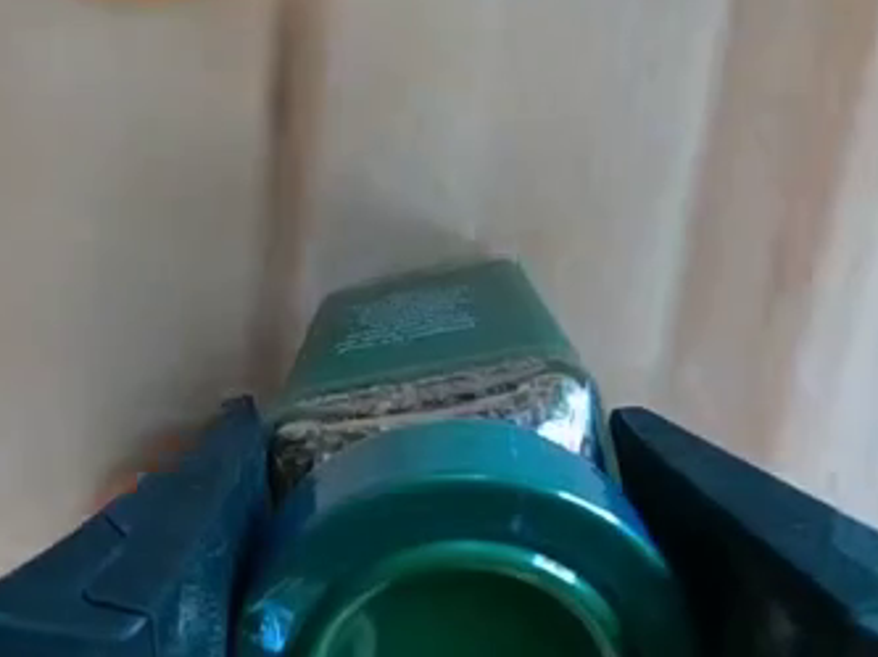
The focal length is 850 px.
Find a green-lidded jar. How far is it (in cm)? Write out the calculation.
Position in the image: (460, 608)
Edges: (270, 514), (634, 514)
Size in the image = 634 - 270 = 364 px
Physical size ≈ 3.3 cm
Distance = focal length × physical size / size in the image = 850 × 3.3 / 364 = 7.7 cm
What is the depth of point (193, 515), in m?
0.07
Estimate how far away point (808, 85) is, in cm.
16.8
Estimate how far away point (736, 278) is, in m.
0.18
